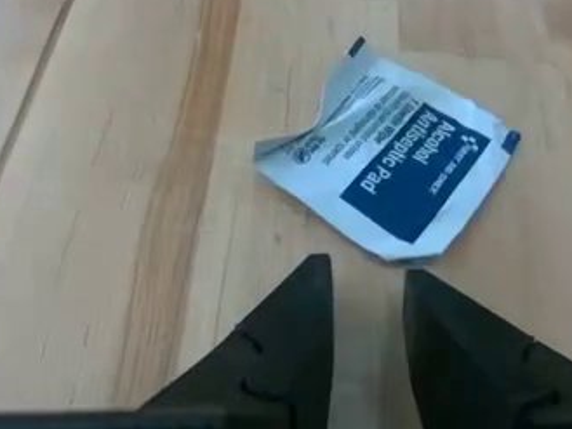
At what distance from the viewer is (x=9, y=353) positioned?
104 mm

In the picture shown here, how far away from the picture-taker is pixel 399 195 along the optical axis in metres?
0.123

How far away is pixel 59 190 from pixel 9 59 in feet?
0.137

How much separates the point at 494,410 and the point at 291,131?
8.2cm

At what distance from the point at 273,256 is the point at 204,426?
0.080 metres

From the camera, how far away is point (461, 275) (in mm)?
115

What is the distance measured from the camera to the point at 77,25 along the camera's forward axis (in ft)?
0.477

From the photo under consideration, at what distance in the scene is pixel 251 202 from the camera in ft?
0.399

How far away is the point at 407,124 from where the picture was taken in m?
0.134

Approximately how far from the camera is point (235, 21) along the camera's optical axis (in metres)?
0.149

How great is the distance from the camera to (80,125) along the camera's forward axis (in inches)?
5.10

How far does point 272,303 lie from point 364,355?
0.027 meters

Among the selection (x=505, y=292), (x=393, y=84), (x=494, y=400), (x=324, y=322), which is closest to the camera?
(x=494, y=400)

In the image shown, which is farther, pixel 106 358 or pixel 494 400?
pixel 106 358

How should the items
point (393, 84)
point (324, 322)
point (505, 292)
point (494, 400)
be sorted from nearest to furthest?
point (494, 400) < point (324, 322) < point (505, 292) < point (393, 84)

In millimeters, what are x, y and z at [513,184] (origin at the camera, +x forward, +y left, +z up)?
(127, -52, 7)

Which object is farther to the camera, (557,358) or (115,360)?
(115,360)

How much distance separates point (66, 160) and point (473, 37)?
10.9 cm

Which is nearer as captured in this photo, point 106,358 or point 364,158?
point 106,358

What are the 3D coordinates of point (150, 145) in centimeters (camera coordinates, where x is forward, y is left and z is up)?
(12.8, 3.0, 1.6)

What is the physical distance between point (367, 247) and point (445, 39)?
0.069 metres

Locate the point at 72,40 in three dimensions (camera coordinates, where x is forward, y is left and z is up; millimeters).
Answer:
(143, 54, 44)

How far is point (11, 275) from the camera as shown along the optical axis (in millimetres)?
111
